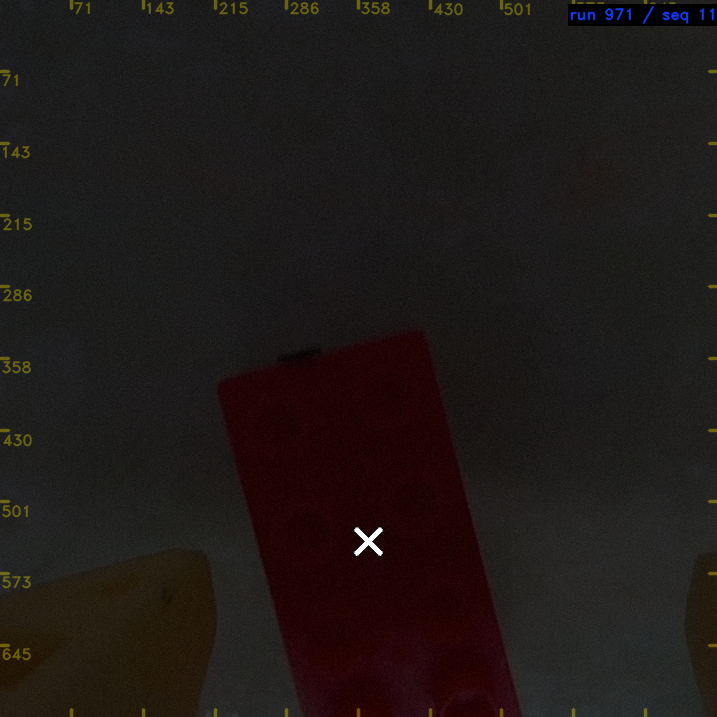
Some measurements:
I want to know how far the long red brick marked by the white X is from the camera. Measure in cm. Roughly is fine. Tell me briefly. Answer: About 11 centimeters.
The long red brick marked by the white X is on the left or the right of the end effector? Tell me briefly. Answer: That's left.
